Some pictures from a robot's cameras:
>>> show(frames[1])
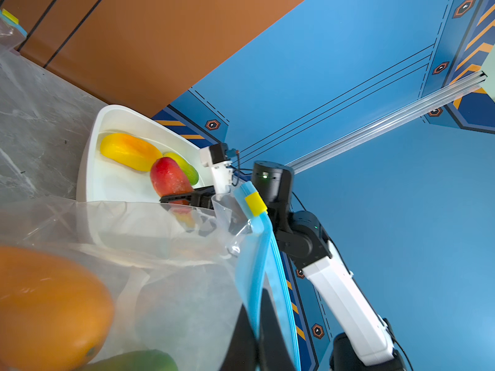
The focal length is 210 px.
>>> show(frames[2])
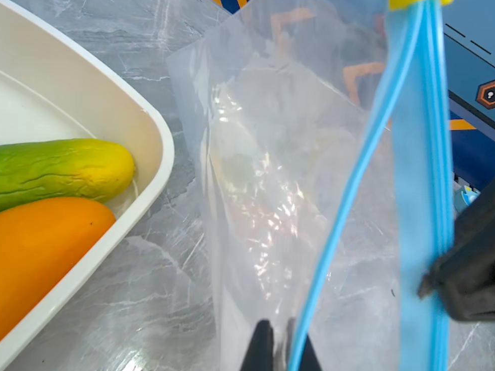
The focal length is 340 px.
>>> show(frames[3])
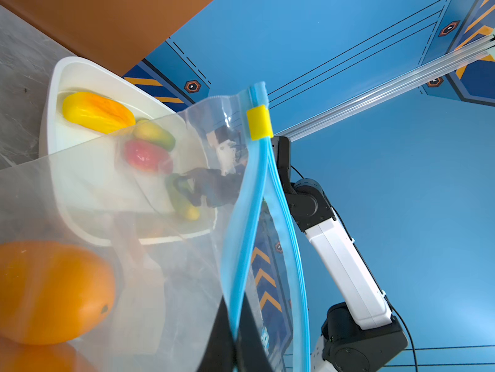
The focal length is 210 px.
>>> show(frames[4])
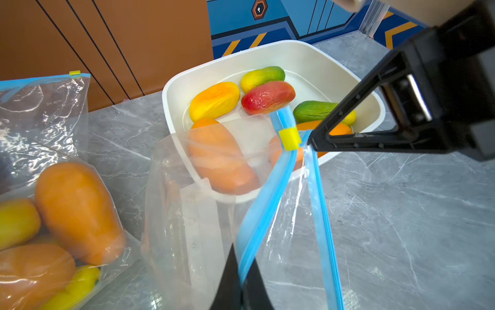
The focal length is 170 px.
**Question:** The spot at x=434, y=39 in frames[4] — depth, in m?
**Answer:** Approximately 0.092 meters.

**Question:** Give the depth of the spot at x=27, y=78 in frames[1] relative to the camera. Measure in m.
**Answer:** Approximately 0.358 meters.

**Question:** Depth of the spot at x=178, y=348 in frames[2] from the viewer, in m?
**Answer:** Approximately 0.269 meters.

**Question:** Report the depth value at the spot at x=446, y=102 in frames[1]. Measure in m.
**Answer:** Approximately 0.707 meters.

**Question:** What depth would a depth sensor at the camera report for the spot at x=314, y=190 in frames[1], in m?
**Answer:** Approximately 0.908 meters.

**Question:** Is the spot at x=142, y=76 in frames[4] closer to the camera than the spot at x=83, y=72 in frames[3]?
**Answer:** No.

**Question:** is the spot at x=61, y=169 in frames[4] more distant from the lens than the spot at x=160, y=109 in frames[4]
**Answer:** No.

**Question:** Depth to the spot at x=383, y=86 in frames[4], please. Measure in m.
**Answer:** Approximately 0.113 meters.

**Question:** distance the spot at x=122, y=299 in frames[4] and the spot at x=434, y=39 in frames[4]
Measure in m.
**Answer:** Approximately 0.375 meters.

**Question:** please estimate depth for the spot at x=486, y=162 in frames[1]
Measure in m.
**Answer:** Approximately 0.631 meters.

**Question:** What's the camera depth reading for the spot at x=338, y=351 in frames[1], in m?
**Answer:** Approximately 0.385 meters.

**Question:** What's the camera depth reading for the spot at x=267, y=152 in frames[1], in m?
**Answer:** Approximately 0.836 meters.

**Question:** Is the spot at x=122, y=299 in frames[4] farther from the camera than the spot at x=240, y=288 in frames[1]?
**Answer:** Yes.

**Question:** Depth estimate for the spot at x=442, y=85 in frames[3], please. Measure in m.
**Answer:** Approximately 0.735 meters.

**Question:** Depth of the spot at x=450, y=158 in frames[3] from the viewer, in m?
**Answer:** Approximately 0.696 meters.

